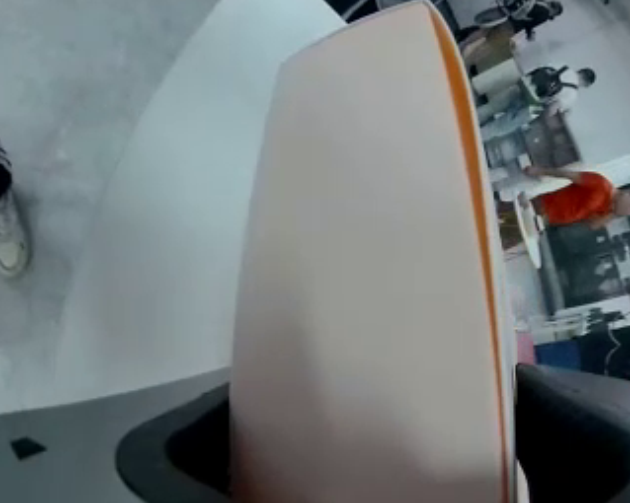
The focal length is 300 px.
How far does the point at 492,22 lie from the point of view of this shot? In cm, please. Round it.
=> Looks like 290cm.
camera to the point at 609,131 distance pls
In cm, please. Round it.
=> Approximately 250cm.
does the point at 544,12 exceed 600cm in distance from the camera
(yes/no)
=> No
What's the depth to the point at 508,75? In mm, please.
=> It's 3207mm away.
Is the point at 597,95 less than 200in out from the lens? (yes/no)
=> Yes
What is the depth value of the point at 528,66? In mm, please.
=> Roughly 3271mm.
